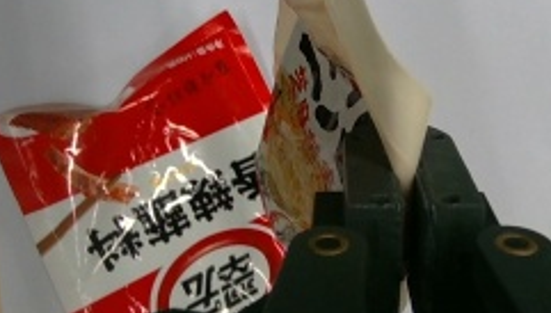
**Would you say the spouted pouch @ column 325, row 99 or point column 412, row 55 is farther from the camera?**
Point column 412, row 55.

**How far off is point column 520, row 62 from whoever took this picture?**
35.1 centimeters.

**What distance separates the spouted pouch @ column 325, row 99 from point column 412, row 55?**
24.6 centimeters.

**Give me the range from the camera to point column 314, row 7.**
9.1 centimeters.

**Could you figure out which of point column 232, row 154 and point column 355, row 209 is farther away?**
Point column 232, row 154.

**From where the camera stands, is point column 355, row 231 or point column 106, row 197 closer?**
Point column 355, row 231.

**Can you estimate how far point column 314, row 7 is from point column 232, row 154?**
22.1 centimeters.

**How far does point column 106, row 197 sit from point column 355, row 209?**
23.8 centimeters.

